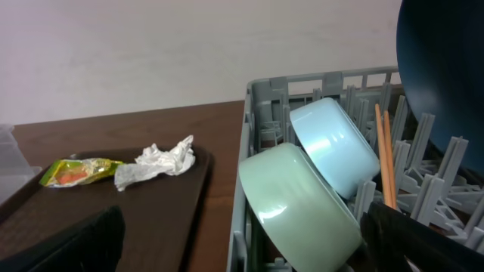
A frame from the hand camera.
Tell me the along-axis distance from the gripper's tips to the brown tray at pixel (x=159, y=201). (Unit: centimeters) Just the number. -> 20.1
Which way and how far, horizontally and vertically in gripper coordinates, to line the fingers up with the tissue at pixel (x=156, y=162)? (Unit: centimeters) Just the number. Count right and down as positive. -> -13.3, 13.0
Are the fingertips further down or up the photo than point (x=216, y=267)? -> Up.
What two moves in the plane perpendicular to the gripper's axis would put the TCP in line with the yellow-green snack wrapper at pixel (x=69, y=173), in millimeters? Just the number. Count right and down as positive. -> -284, 155
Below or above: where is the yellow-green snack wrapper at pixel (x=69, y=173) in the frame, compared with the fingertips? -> Above.
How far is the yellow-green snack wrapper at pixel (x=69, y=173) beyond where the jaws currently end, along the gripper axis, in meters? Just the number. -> 0.267
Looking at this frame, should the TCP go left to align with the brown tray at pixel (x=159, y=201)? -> Yes.
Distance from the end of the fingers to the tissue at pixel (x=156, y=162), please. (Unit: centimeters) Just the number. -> 32.2
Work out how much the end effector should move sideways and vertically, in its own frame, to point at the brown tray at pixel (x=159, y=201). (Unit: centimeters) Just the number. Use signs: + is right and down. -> -11.4, 15.6
